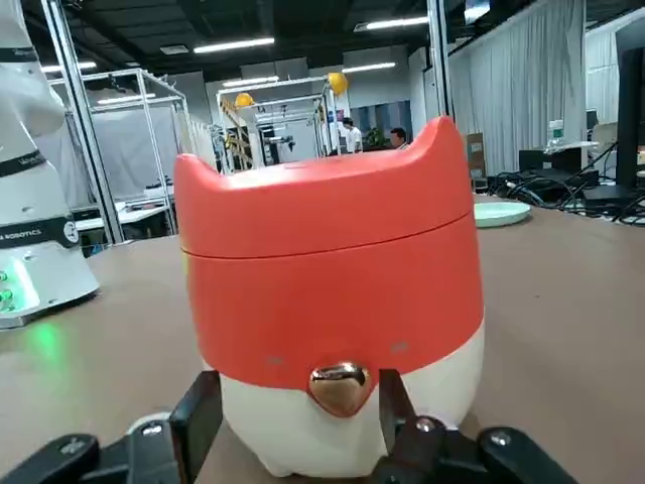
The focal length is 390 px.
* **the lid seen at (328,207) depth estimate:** 155 mm
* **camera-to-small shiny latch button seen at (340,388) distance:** 165 mm
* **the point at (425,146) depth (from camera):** 167 mm
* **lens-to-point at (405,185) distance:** 160 mm
